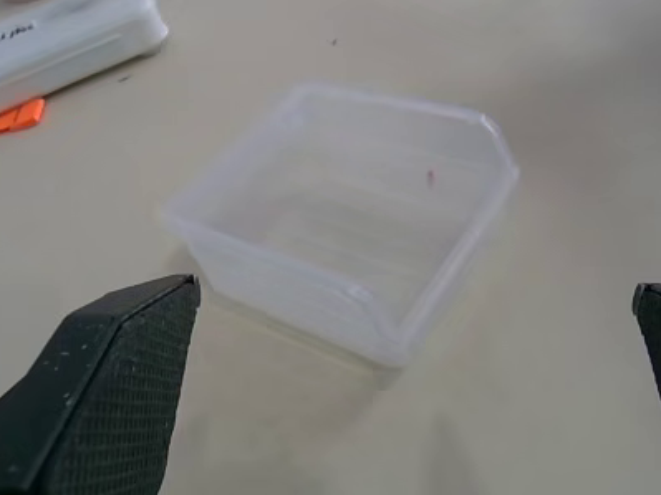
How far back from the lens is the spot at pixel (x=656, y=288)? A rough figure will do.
about 10 centimetres
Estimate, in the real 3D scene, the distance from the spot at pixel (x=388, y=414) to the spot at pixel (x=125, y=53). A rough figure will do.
about 33 centimetres
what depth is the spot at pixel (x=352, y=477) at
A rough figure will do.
about 19 centimetres
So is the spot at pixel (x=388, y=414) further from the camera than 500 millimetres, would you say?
no
